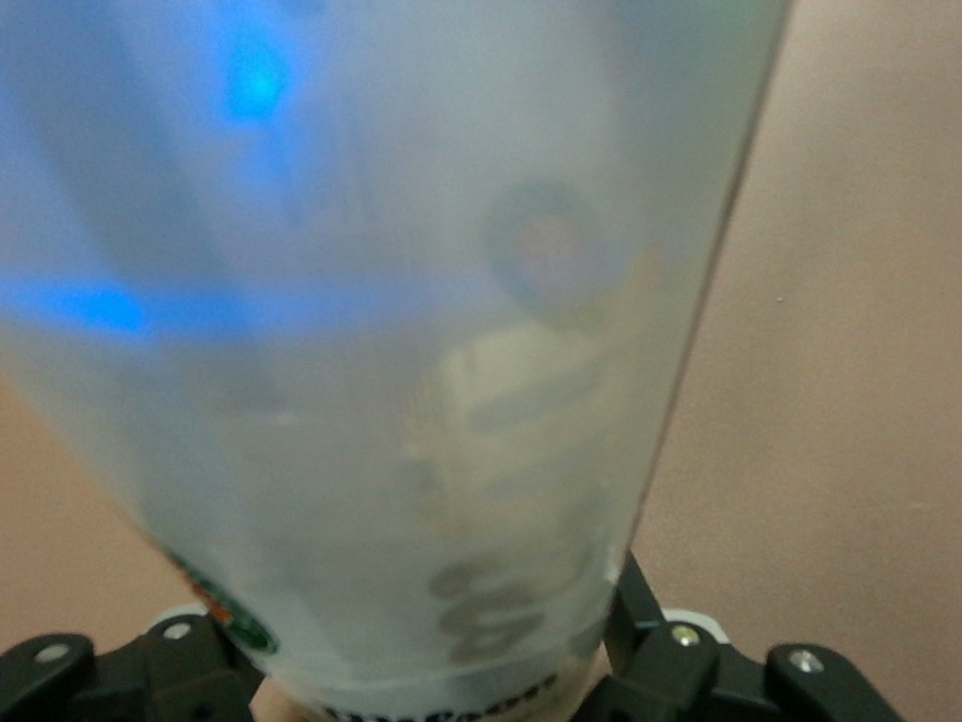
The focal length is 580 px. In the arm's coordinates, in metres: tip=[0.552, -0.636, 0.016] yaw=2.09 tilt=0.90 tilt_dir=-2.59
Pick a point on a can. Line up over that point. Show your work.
Can: at (378, 346)
Where the gripper would land: (449, 587)
Gap right in the image: about -0.002 m
Gap up in the image: about -0.003 m
Image right, in the arm's axes = (cos(yaw), sin(yaw)) = (cos(2.09), sin(2.09)) = (-0.496, 0.868)
Image up, in the arm's axes = (-sin(yaw), cos(yaw)) = (-0.868, -0.496)
Move = gap right * image right + gap up * image up = -0.002 * (-0.496, 0.868) + (-0.003) * (-0.868, -0.496) = (0.004, 0.000) m
Goal = tip + move = (0.552, -0.636) + (0.004, 0.000) = (0.556, -0.636) m
Distance to move = sqrt(0.004^2 + 0.000^2) = 0.004 m
Lined up already (within 0.02 m)? 0.004 < 0.02, so yes
